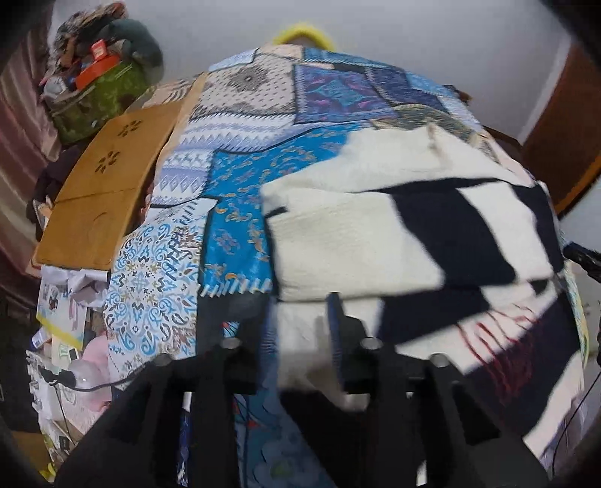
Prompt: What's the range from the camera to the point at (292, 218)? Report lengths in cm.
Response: 19.5

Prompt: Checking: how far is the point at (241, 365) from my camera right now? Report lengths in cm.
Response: 7.2

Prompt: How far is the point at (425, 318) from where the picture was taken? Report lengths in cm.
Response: 14.0

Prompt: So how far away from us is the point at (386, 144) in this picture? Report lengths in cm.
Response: 25.2

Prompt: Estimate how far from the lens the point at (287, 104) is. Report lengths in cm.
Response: 41.8

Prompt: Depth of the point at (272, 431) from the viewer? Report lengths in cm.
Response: 12.7

